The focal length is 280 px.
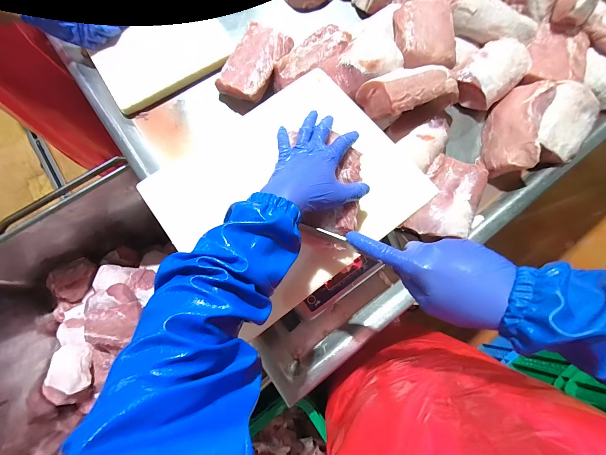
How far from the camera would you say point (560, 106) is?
0.575 m

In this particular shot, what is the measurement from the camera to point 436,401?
27.2 cm

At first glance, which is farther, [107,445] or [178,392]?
[178,392]

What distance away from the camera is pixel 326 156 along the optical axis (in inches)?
13.98

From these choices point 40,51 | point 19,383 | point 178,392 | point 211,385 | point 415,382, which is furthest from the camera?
point 19,383

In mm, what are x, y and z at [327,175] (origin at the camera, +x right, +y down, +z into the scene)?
(31, -64, 349)

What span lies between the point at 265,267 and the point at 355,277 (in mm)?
271

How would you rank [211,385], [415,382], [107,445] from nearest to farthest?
[107,445], [211,385], [415,382]

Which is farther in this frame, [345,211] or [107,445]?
[345,211]

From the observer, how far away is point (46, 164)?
1.455 meters

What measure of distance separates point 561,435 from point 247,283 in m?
0.247

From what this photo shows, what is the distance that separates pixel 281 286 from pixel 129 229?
2.794 feet

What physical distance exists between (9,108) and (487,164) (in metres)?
1.230

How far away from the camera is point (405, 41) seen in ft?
1.872

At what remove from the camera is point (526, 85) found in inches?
23.48

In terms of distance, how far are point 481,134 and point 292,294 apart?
0.559m

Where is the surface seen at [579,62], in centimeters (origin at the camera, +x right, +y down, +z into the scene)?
(57.8, -34.5, 59.3)

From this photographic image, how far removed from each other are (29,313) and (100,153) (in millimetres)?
539

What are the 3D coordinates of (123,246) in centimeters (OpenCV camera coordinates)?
(-65.8, 7.0, 104.2)

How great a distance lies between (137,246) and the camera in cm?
107.4

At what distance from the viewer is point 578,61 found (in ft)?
1.945

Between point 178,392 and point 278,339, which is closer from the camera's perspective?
point 178,392

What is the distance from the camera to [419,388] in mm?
307
